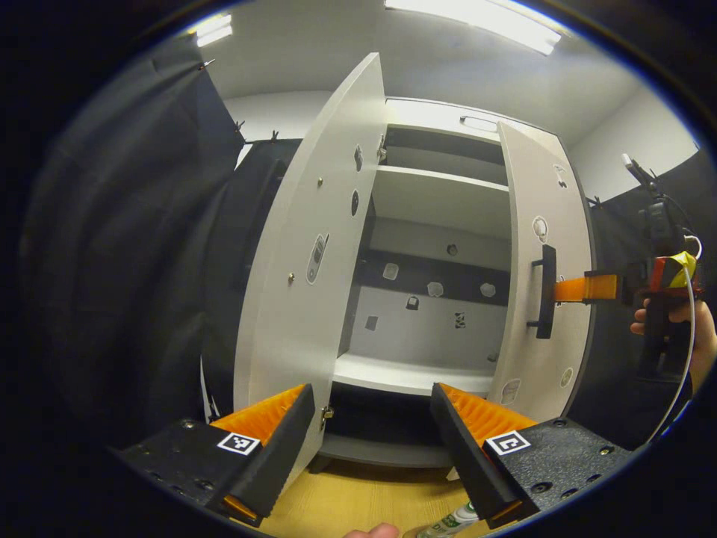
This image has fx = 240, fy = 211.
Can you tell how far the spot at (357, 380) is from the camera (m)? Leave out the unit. 0.367
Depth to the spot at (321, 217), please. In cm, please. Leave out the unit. 22.4
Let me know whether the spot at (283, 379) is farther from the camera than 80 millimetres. yes
